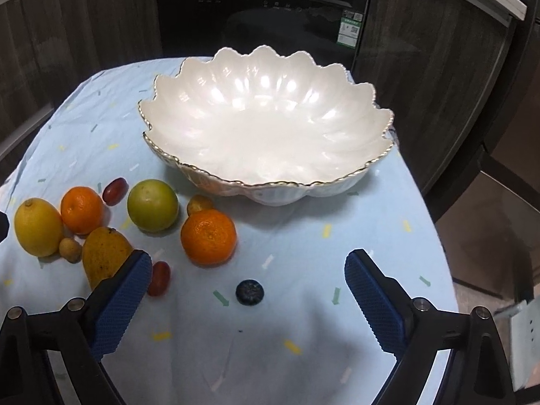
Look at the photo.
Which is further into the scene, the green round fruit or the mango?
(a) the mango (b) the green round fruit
b
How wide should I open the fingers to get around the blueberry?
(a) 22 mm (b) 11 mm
a
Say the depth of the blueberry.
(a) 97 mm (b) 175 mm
b
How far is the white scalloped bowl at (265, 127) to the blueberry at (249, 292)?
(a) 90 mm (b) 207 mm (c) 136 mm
b
